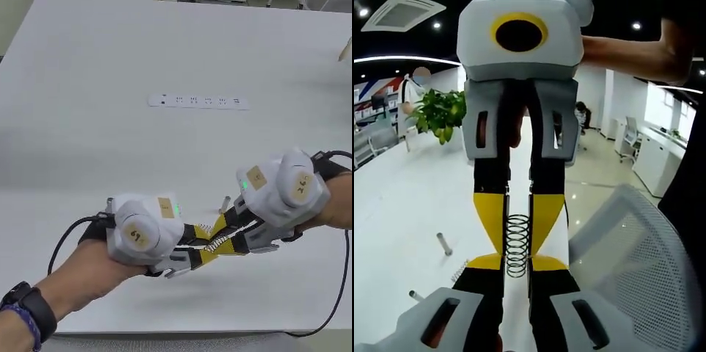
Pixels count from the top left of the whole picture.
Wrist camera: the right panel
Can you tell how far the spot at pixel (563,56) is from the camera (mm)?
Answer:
72 mm
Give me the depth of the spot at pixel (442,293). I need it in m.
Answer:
0.045 m
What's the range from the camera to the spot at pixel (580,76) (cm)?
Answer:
434.1 cm
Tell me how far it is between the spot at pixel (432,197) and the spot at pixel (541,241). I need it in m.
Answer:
0.411 m
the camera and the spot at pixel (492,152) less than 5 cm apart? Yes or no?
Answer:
no
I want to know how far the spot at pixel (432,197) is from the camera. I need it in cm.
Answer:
38.6 cm
